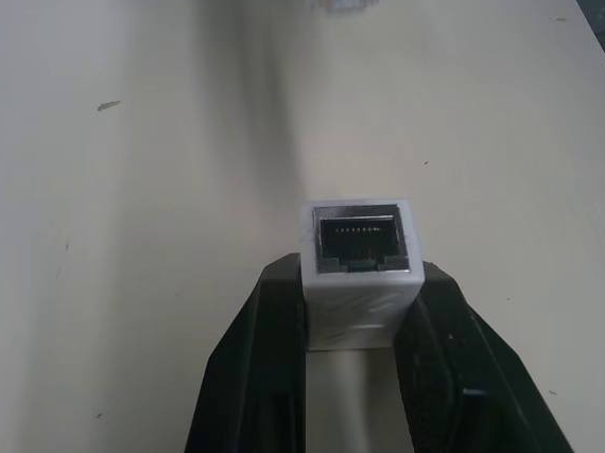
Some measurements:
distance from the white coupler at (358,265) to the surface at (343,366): 1.2 in
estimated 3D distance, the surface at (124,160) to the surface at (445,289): 3.7 in
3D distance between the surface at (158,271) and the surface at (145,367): 0.9 in
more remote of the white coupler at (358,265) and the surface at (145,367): the surface at (145,367)
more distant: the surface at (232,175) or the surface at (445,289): the surface at (232,175)
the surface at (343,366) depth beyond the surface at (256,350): 1.1 in
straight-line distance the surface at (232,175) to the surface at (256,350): 2.6 in
